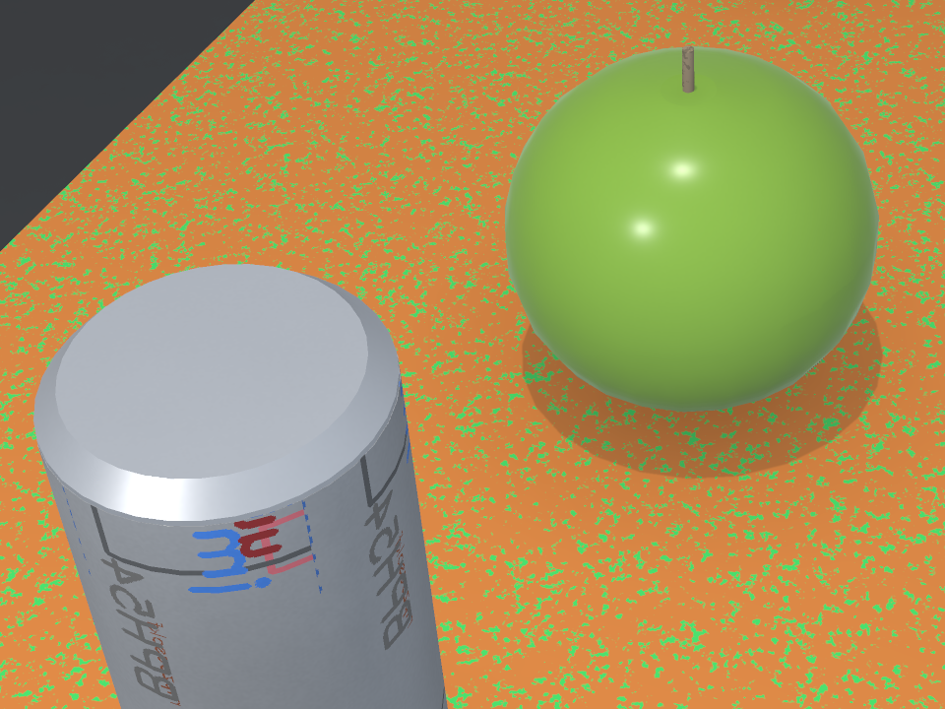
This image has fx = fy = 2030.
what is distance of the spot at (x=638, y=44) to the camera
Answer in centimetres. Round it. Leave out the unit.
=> 58
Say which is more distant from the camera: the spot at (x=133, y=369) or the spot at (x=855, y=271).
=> spot at (x=855, y=271)
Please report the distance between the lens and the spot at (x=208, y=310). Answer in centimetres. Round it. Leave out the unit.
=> 30
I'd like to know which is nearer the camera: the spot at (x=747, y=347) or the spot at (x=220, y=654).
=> spot at (x=220, y=654)
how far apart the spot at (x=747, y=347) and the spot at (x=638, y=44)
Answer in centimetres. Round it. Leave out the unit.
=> 18
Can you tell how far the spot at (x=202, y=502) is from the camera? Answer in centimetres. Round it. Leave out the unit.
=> 27
